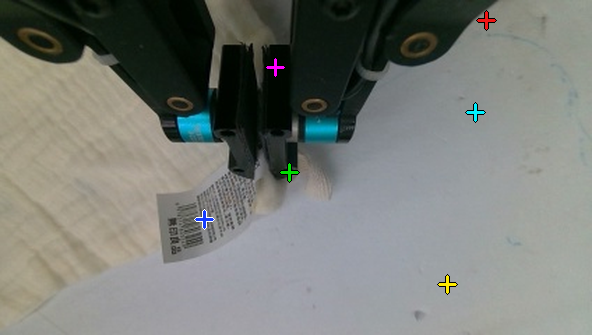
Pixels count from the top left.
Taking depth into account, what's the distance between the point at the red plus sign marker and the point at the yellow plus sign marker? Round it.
12 centimetres
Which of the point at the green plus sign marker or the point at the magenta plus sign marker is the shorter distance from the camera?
the point at the magenta plus sign marker
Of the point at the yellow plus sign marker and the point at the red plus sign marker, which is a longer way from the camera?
the point at the yellow plus sign marker
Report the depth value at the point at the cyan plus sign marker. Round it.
11 centimetres
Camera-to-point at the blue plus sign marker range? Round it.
12 centimetres
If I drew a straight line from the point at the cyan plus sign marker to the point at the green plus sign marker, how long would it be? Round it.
7 centimetres
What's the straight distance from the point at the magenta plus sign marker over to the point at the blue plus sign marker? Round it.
7 centimetres
